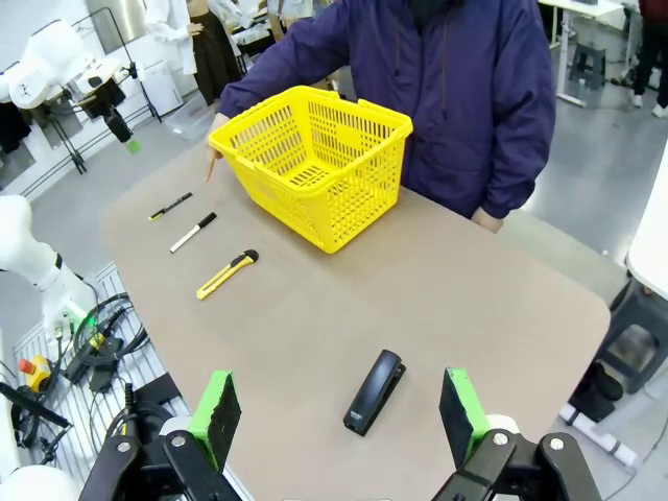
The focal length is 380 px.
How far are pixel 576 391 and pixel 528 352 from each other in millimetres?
941

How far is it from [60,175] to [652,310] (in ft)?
16.82

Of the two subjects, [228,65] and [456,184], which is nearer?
[456,184]

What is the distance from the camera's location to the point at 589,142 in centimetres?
220.3

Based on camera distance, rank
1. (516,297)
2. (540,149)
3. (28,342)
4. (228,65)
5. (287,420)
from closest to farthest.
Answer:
(287,420) → (516,297) → (540,149) → (28,342) → (228,65)

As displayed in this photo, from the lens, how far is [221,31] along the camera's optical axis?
202.8 cm

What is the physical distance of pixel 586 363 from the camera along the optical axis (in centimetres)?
46.8

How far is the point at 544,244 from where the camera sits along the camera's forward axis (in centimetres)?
169.5

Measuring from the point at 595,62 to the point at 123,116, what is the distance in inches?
196.23

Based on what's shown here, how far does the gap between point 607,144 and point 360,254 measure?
2587 mm

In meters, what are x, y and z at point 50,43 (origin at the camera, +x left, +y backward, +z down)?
(0.507, -0.456, -0.389)

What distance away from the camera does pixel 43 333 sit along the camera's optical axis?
913 mm

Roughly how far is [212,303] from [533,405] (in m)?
0.57

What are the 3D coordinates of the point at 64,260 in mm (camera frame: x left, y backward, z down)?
(2104, -2436, -2)

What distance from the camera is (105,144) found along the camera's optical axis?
374.4 cm

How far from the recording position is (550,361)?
48.6cm

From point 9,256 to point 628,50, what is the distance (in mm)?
5266

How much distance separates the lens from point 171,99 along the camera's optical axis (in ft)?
12.42

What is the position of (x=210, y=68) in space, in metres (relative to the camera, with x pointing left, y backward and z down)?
(0.769, -2.067, -1.198)

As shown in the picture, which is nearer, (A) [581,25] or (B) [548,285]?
(B) [548,285]

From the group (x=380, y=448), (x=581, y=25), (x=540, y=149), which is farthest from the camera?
(x=581, y=25)

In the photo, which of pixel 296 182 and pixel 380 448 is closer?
pixel 380 448

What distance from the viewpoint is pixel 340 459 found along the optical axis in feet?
1.51
